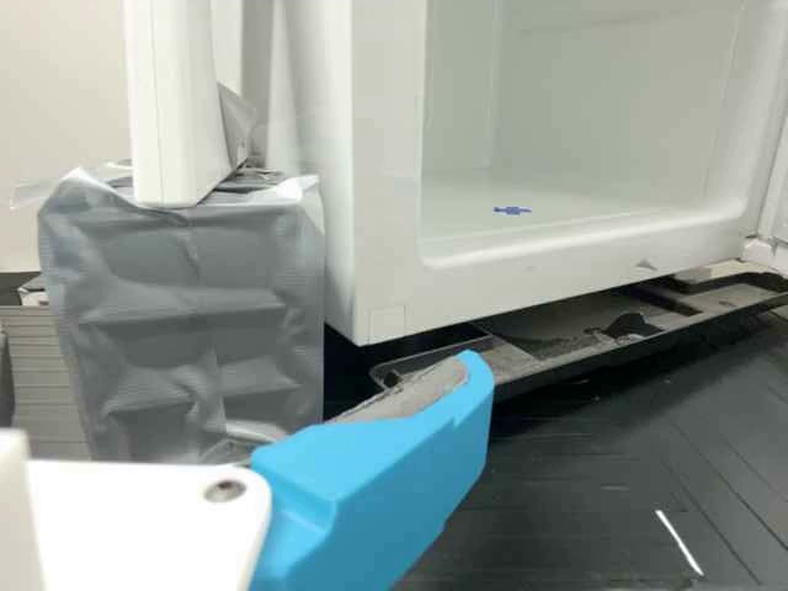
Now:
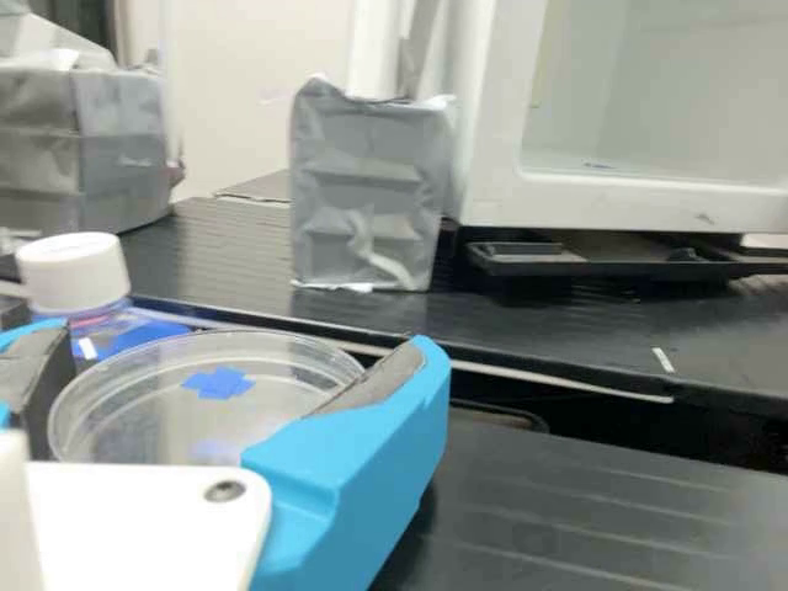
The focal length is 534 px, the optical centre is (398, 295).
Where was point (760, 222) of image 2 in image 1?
[702, 253]
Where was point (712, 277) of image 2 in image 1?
[672, 345]
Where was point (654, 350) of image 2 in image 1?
[661, 518]
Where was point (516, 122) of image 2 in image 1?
[409, 197]
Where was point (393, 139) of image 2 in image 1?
[228, 255]
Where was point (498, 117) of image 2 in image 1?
[382, 195]
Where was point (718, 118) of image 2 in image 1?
[625, 130]
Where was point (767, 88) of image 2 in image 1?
[678, 92]
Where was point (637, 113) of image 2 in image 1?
[531, 127]
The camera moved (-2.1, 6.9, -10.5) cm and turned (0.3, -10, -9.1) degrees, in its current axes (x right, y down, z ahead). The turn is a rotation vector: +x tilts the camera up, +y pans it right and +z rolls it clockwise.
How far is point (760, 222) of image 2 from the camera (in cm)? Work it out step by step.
Same point in image 1: (702, 253)
Lens distortion: small
Corrected for the turn = (702, 253) rotated by (-0.3, 10, 9.1) degrees = (843, 313)
Disparity in y = 313 − 222 = 91 px
Pixels from centre = 313 − 295 = 18 px
Depth = (focal length × move down − pixels from centre × move ahead) / disparity = (534 × 6.9 − 18 × (-10.5)) / 91 = (3684.6 − (-189)) / 91 = 3873.6 / 91 = 42.6 cm
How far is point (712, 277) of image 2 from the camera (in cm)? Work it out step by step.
Same point in image 1: (672, 345)
Lens distortion: small
Corrected for the turn = (672, 345) rotated by (-0.3, 10, 9.1) degrees = (789, 409)
Disparity in y = 409 − 277 = 132 px
Pixels from centre = 409 − 295 = 114 px
Depth = (focal length × move down − pixels from centre × move ahead) / disparity = (534 × 6.9 − 114 × (-10.5)) / 132 = (3684.6 − (-1197)) / 132 = 4881.6 / 132 = 37.0 cm
